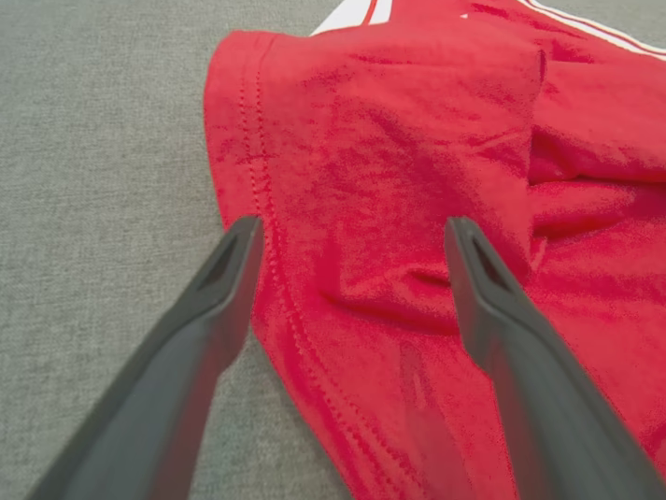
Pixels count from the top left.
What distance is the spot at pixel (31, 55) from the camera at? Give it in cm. Somewhere near 21.9 cm.
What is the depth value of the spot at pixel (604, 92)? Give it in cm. 15.7 cm.
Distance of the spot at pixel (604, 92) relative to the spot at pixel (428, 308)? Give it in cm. 10.3 cm
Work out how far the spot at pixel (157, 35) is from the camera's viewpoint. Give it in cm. Looks like 23.2 cm.
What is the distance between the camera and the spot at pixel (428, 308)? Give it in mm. Depth: 138 mm.
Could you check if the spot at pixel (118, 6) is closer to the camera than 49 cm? Yes
